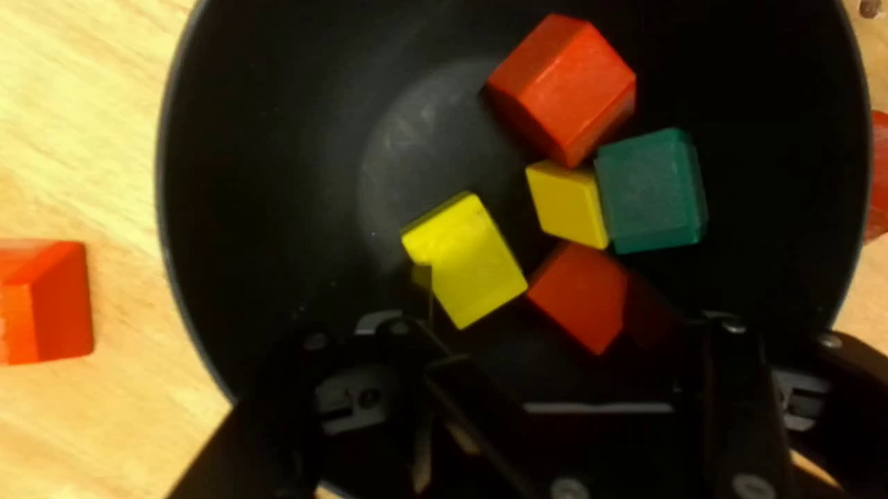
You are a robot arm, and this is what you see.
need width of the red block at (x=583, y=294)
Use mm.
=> 29 mm
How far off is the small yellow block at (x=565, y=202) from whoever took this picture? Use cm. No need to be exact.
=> 16 cm
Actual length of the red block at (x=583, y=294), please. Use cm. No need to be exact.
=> 4 cm
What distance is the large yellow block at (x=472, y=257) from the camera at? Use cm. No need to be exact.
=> 16 cm
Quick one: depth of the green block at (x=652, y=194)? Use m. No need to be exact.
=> 0.15 m
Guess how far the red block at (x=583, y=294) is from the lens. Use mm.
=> 171 mm
